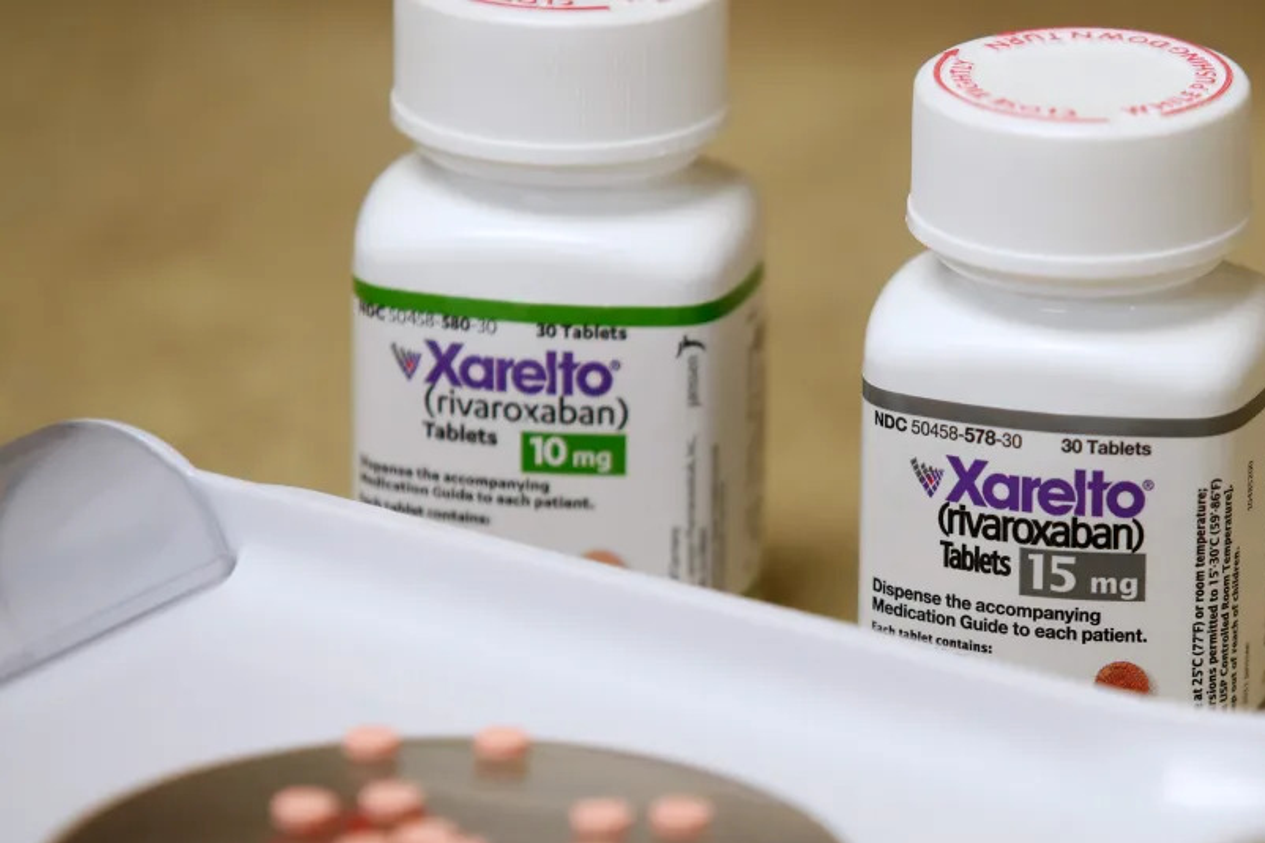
Question: Point (26, 237) is it farther from camera than the white child-resistant cap located at (1079, 155)?
A. No
B. Yes
Answer: B

Question: Distance of the prescription bottle label located at (1079, 543) from the lens?
A. 205 millimeters
B. 440 millimeters
C. 2036 millimeters
D. 947 millimeters
Answer: B

Question: Depth reading at point (19, 659)?
A. 417 millimeters
B. 4096 millimeters
C. 1913 millimeters
D. 894 millimeters
Answer: A

Question: If I'm looking through this camera, how far away is point (1046, 267)?
A. 121 millimeters
B. 436 millimeters
C. 64 millimeters
D. 230 millimeters
Answer: B

Question: Please report the distance between the lens and point (1087, 561).
A. 170 millimeters
B. 441 millimeters
C. 273 millimeters
D. 712 millimeters
Answer: B

Question: How far do you reckon the white child-resistant cap located at (1079, 155) is from the prescription bottle label located at (1079, 543)?
A. 84 millimeters
B. 59 millimeters
C. 28 millimeters
D. 41 millimeters
Answer: D

Question: Estimate how far point (19, 659) lies from point (1087, 561) in the physical scene.
A. 26 millimeters
B. 53 millimeters
C. 111 millimeters
D. 12 millimeters
Answer: C

